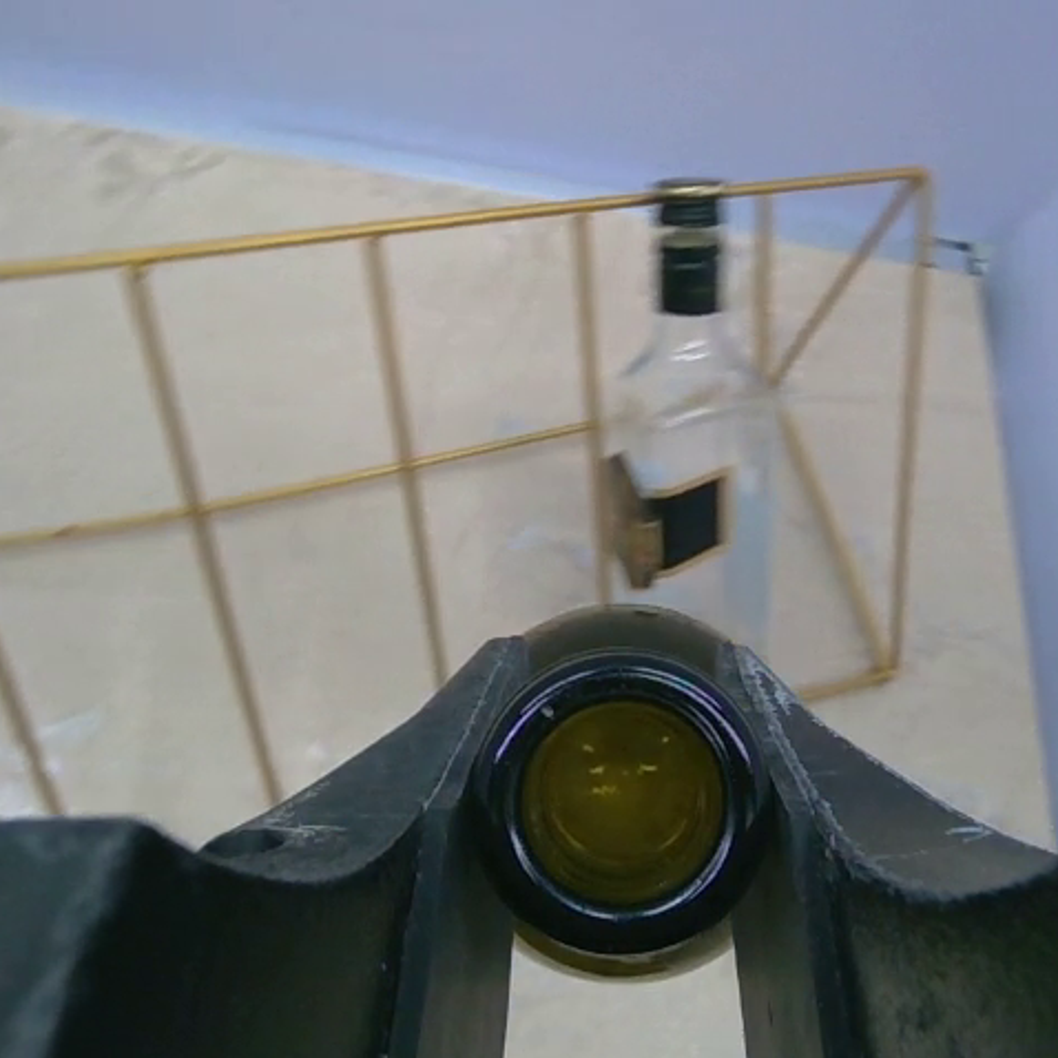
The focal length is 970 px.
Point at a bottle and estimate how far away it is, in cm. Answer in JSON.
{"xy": [687, 470], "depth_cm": 41.4}
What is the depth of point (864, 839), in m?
0.08
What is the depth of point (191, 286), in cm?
56.6
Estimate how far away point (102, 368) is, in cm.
53.5
